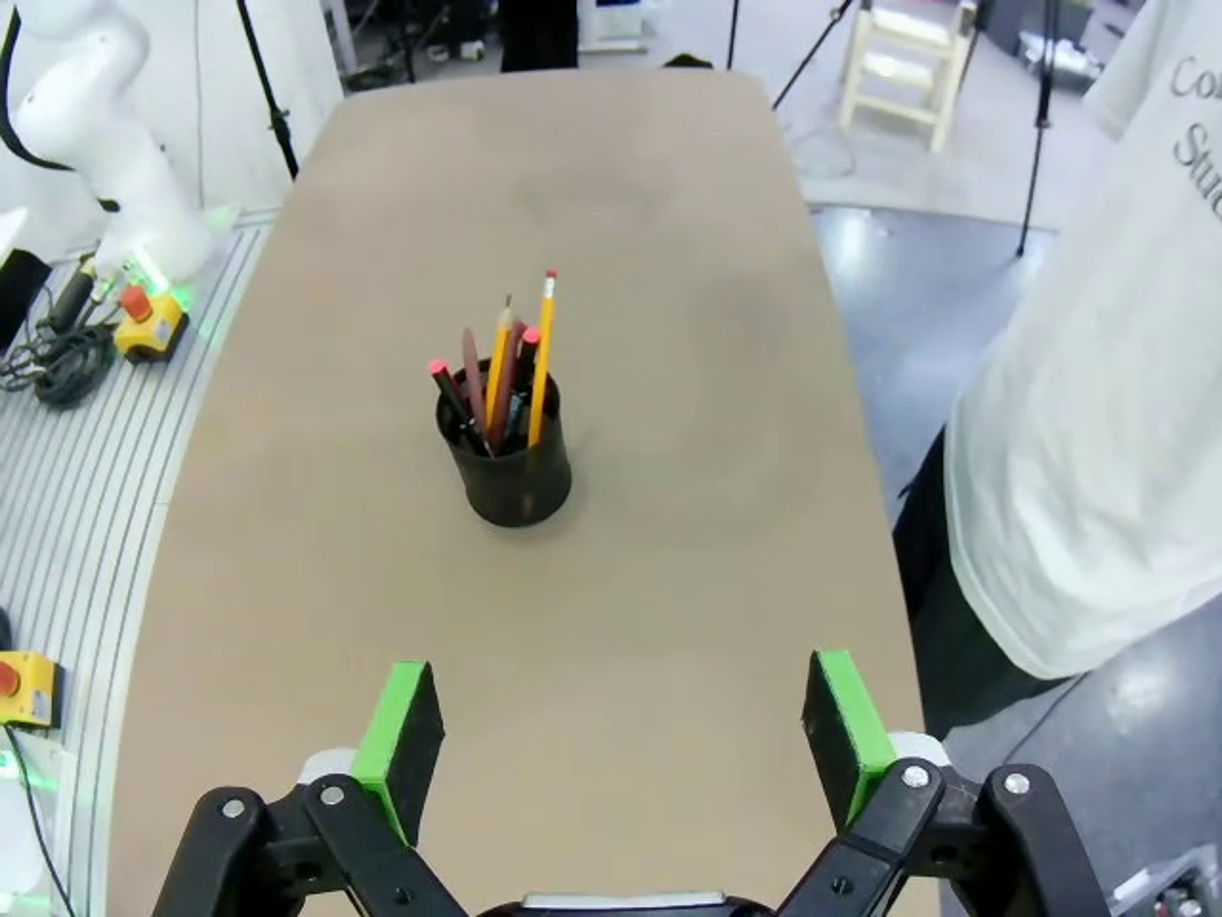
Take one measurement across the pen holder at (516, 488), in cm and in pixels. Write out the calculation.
True size ≈ 7.5 cm
Edges: (458, 467), (564, 445)
Apparent size = √((564 − 458)² + (467 − 445)²) = 108 px
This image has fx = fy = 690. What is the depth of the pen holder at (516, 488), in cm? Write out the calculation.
Depth = focal length × true size / apparent size = 690 × 7.5 / 108 = 47.9 cm
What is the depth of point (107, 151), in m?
0.64
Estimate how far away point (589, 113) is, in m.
0.79
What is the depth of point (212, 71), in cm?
134.2
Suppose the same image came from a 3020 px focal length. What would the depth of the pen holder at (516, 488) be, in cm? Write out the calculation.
Depth = focal length × true size / apparent size = 3020 × 7.5 / 108 = 209.7 cm
